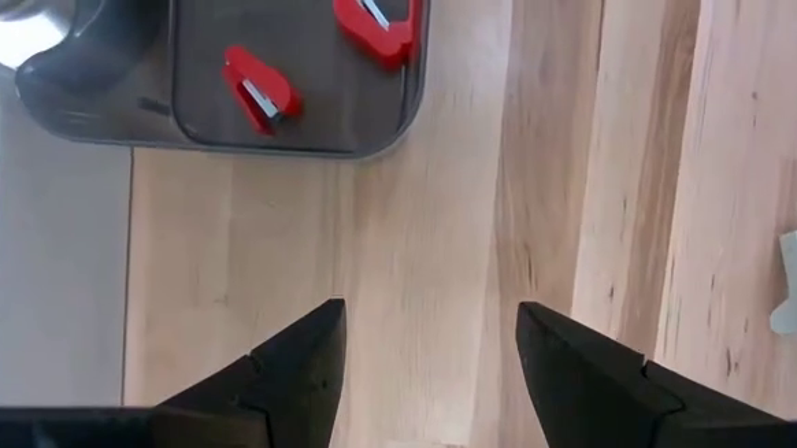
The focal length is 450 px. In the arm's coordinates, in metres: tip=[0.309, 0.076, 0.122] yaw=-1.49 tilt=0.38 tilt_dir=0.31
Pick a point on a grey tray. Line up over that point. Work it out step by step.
Grey tray: pixel (125, 86)
Going straight down, the gripper lands at: (442, 293)
Gap right in the image ~ -0.152 m
Gap up in the image ~ 0.101 m
Image right, in the arm's axes = (cos(yaw), sin(yaw)) = (cos(-1.49), sin(-1.49)) = (0.081, -0.997)
Image up, in the arm's axes = (-sin(yaw), cos(yaw)) = (0.997, 0.081)
Move = gap right * image right + gap up * image up = -0.152 * (0.081, -0.997) + 0.101 * (0.997, 0.081) = (0.088, 0.160) m
Target = tip + move = (0.309, 0.076) + (0.088, 0.160) = (0.397, 0.236) m
Distance to move = sqrt(0.088**2 + 0.160**2) = 0.183 m
Lined up before the move (within 0.02 m)? 0.183 >= 0.02, so no
